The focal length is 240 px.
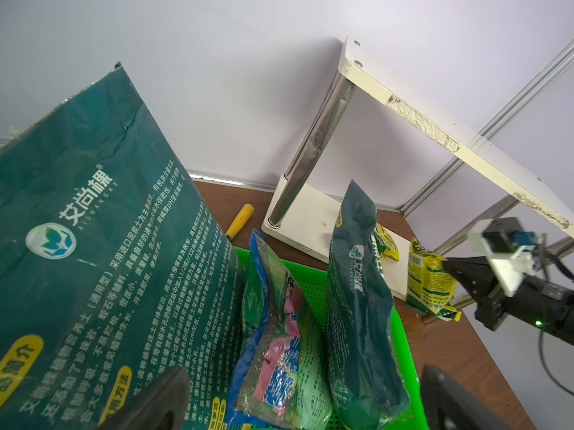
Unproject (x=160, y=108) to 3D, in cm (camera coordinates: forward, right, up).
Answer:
(46.1, -22.7, 17.9)

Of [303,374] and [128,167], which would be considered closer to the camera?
[128,167]

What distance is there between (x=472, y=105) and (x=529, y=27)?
15.6 cm

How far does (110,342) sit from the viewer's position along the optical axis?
0.443ft

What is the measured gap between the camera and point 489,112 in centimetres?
63.9

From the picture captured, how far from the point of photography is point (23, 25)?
35.4 cm

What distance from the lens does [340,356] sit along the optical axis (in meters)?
0.224

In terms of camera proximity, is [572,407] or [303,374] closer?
[303,374]

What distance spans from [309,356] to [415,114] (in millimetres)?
294

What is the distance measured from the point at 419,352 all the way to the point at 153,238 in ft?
1.920

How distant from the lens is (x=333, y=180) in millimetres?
714

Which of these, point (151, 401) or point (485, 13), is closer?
point (151, 401)

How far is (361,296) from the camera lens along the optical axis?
0.634ft

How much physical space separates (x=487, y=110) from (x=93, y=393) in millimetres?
886

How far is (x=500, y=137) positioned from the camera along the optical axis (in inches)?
26.31

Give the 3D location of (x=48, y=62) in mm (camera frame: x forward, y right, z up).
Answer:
(385, -344, 206)

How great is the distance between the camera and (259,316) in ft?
0.782
